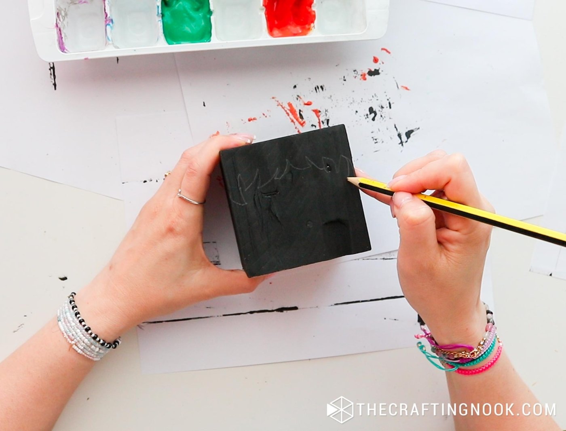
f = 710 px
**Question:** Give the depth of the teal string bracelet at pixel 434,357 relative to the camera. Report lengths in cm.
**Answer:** That's 47.6 centimetres.

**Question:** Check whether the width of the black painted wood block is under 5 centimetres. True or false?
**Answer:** False.

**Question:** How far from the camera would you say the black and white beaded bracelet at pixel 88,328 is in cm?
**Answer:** Its depth is about 49.0 centimetres.

